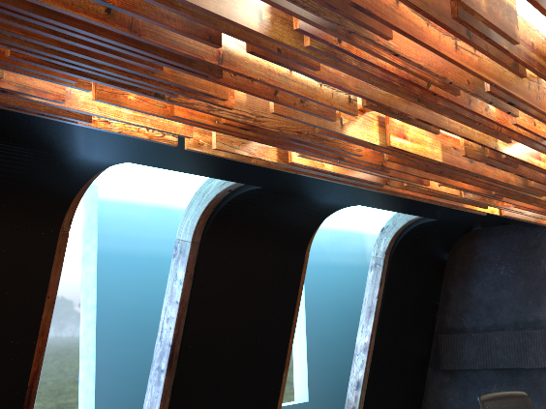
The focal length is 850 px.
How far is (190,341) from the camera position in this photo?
24.0ft

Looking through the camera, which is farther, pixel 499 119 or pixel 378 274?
pixel 378 274

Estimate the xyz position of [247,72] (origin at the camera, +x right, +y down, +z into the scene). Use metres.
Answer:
(-0.10, -0.54, 3.44)

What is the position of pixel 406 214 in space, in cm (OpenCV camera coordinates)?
(141, 10, 893)

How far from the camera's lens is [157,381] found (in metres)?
7.22

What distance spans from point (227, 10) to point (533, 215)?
6553 millimetres

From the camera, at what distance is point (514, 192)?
7.06m

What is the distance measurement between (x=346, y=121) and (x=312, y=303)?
6.26m

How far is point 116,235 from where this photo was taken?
8.13 m

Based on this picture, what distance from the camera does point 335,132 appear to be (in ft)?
14.8

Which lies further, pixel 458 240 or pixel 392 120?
pixel 458 240

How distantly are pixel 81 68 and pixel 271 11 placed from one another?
2.62 feet

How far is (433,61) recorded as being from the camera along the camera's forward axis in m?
3.45

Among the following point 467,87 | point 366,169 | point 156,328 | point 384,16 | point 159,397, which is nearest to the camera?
point 384,16

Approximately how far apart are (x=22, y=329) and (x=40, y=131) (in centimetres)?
172

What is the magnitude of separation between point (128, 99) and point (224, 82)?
0.56 m

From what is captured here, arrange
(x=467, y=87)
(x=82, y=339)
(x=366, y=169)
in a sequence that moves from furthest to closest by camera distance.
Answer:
(x=82, y=339) → (x=366, y=169) → (x=467, y=87)

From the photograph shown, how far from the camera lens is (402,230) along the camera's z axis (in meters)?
9.80

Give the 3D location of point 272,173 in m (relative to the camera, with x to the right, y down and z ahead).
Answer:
(0.00, -0.23, 6.30)

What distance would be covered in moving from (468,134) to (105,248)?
14.0 feet

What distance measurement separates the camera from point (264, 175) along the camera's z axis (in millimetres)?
6371

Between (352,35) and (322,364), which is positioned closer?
(352,35)

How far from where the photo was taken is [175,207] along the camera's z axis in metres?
8.81
